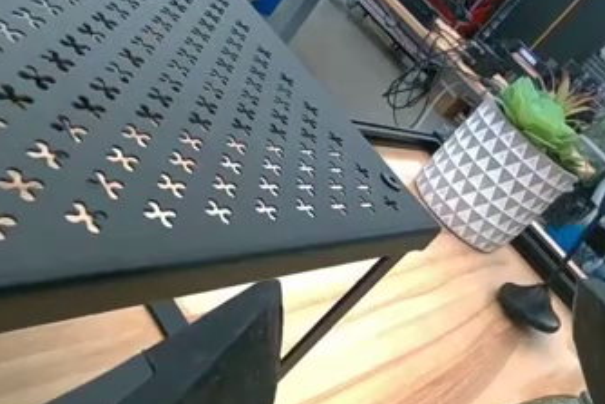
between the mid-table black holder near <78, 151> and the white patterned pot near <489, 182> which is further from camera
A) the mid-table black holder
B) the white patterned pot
B)
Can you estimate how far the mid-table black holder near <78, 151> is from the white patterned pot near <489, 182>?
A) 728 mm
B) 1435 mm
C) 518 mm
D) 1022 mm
C)
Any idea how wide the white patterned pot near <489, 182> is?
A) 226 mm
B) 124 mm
B)
